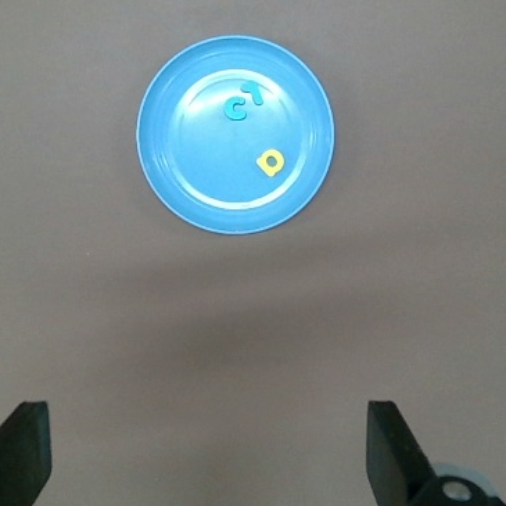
The physical width of the blue plate comes out to 0.20 meters.
